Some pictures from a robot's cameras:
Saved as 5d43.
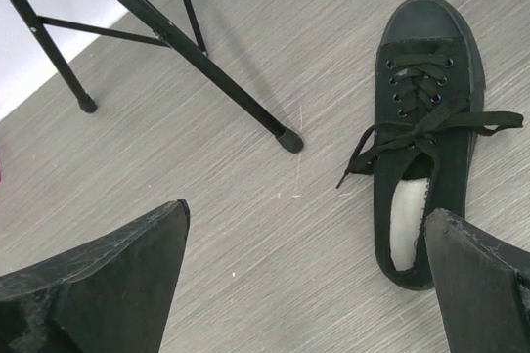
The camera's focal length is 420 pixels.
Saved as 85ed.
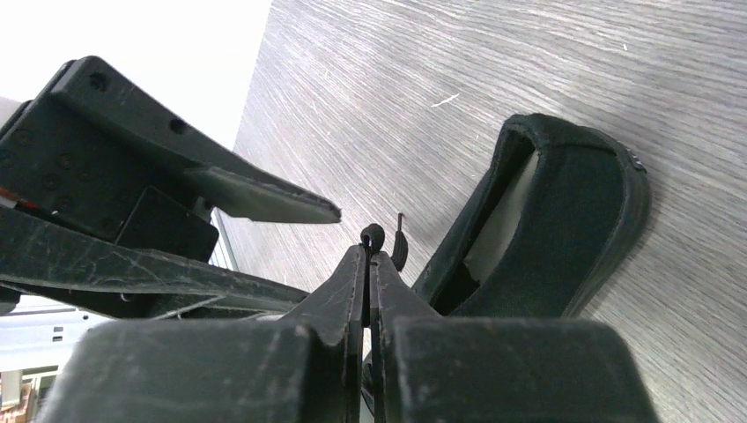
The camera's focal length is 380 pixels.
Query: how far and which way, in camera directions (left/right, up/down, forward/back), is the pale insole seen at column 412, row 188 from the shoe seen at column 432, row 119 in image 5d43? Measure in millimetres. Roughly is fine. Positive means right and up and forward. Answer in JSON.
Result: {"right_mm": -8, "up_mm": -50, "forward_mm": 28}
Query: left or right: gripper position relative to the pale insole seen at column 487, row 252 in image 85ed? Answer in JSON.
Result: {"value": "left"}
